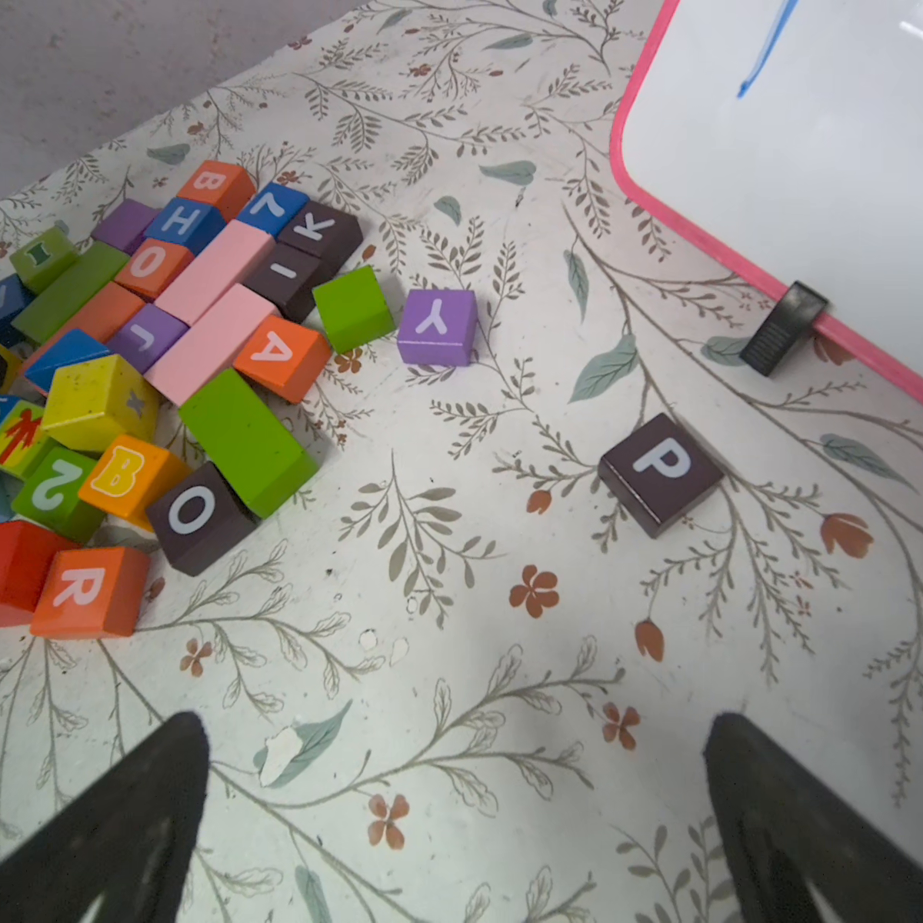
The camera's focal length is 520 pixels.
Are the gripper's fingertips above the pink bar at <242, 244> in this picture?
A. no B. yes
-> A
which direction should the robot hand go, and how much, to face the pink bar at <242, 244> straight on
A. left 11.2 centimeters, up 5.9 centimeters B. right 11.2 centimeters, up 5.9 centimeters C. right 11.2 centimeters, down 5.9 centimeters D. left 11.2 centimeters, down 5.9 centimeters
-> A
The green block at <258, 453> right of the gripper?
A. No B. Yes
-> A
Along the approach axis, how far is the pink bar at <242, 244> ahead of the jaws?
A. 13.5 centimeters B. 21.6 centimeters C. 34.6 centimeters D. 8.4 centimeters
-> B
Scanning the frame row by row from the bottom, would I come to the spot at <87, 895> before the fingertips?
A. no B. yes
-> B
